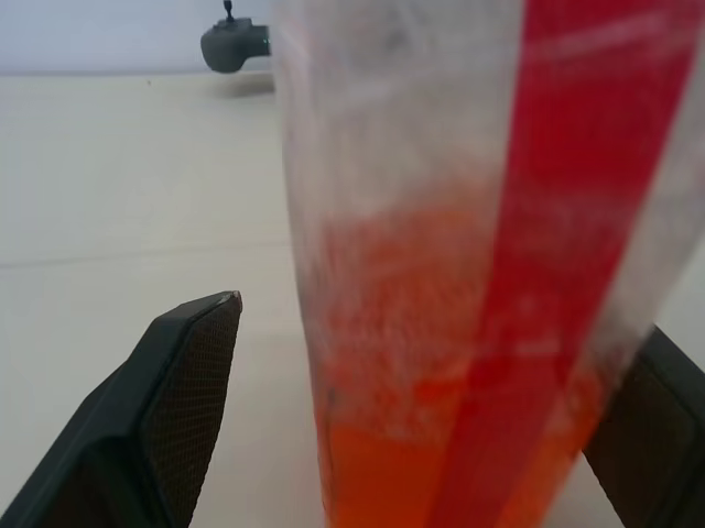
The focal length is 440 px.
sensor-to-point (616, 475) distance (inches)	2.8
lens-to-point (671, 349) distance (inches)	2.8
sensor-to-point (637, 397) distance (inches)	2.7
